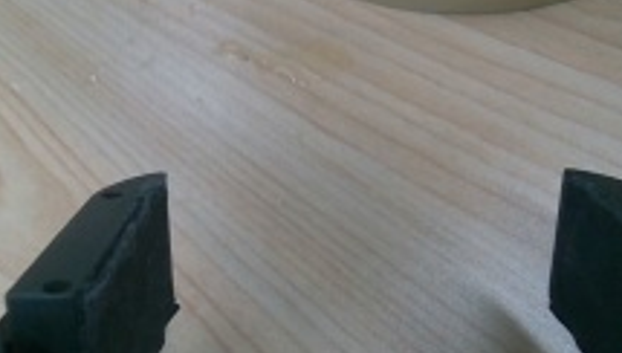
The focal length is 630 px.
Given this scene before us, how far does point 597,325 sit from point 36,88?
0.126 metres

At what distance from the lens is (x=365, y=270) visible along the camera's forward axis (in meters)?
0.121

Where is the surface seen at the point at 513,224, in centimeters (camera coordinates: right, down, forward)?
(4.0, 0.9, 12.5)

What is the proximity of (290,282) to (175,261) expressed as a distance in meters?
0.023

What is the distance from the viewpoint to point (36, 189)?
0.431 feet

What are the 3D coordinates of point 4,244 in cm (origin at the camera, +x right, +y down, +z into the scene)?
(-6.1, 1.4, 12.5)

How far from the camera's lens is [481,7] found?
0.499 feet

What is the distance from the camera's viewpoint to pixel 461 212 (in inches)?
4.98

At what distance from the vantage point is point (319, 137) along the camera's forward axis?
137mm

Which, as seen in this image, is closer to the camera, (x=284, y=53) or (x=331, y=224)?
(x=331, y=224)

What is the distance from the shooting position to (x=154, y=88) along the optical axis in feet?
0.475

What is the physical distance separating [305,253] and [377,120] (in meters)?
0.035

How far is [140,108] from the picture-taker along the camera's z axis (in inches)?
5.59

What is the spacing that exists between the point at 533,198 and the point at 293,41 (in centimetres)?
6.6

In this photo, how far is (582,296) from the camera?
0.278 feet

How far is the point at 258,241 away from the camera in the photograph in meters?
0.124

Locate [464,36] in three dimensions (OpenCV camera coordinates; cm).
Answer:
(3.7, -3.4, 15.1)

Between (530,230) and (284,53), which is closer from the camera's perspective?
(530,230)

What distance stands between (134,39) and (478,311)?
101mm

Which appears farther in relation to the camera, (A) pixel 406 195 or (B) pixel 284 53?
(B) pixel 284 53

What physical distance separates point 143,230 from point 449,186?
7.2 centimetres
